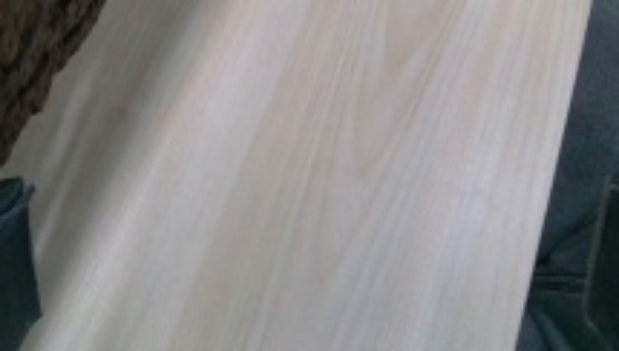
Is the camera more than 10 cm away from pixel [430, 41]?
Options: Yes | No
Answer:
Yes
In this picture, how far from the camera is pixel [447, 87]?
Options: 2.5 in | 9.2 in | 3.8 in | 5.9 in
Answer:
9.2 in
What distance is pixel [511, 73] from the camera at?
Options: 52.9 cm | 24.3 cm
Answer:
24.3 cm
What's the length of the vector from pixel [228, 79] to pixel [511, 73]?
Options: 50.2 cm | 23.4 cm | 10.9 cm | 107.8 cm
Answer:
10.9 cm
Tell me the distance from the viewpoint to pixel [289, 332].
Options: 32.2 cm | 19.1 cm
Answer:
19.1 cm
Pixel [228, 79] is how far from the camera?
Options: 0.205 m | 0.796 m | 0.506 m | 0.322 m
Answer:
0.205 m
